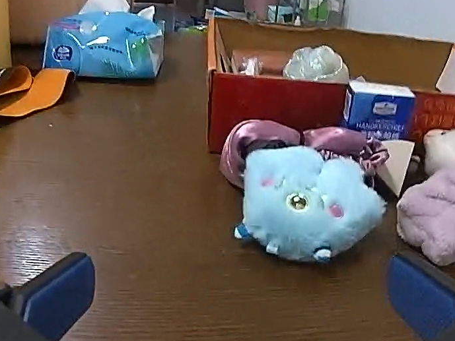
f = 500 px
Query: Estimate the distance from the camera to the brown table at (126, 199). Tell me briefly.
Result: Around 33.8 cm.
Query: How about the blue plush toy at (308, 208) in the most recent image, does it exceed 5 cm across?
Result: Yes
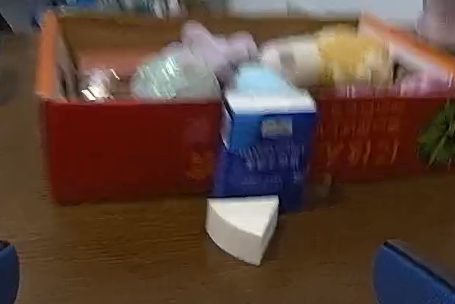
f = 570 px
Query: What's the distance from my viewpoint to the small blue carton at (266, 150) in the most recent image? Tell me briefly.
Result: Somewhere near 33.1 cm.
